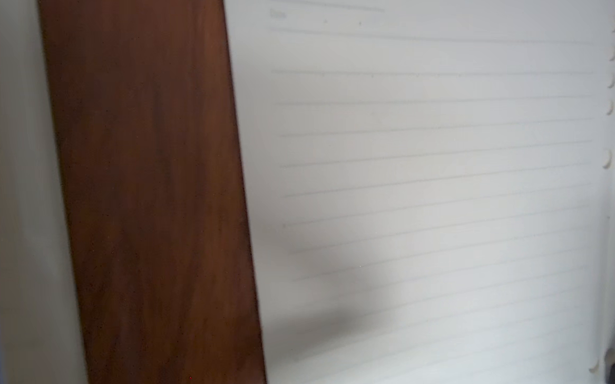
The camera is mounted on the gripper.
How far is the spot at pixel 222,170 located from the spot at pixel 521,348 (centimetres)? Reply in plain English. 13.4 centimeters
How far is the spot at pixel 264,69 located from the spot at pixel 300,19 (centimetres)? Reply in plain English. 1.6 centimeters
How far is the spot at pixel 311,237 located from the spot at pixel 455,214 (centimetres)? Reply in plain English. 5.3 centimeters
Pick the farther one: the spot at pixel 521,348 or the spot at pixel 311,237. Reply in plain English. That's the spot at pixel 521,348.
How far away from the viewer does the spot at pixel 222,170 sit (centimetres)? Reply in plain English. 10.0 centimeters or so.
